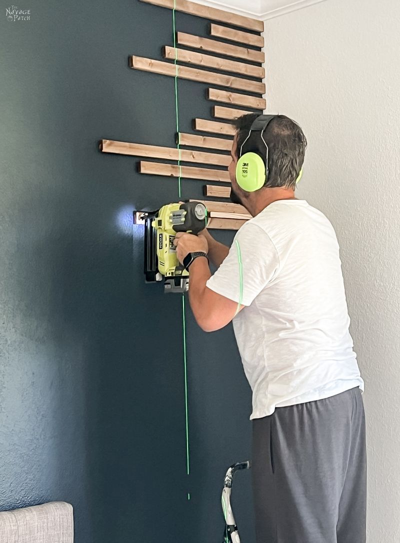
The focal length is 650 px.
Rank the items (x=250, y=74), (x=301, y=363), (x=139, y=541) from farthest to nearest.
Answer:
(x=250, y=74) → (x=139, y=541) → (x=301, y=363)

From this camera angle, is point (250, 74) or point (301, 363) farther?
point (250, 74)

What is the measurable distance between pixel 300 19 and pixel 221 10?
308 millimetres

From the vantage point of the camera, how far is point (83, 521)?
2059 mm

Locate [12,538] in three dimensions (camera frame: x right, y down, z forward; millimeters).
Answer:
(-514, 733, 1781)

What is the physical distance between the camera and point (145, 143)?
2285mm

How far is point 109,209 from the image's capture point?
85.7 inches

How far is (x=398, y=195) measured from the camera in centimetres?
222

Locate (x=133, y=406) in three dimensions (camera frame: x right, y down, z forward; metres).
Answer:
(-0.23, 0.46, 2.20)

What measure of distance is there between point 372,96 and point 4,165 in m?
1.28

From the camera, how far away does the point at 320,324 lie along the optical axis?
179 centimetres

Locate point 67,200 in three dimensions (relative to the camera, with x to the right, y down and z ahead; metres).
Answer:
(-0.42, -0.23, 2.07)

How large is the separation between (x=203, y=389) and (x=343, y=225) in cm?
79

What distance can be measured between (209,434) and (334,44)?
1.53m

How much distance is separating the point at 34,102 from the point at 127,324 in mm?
779

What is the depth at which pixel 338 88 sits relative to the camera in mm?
2404

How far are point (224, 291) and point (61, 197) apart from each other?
667mm

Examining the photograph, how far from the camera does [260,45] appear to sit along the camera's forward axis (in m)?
2.65

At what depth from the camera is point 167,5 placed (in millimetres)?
2357

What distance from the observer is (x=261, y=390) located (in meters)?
1.81

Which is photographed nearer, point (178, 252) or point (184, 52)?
point (178, 252)

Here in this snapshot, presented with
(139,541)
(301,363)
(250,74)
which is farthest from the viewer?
(250,74)

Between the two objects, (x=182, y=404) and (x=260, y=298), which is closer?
(x=260, y=298)
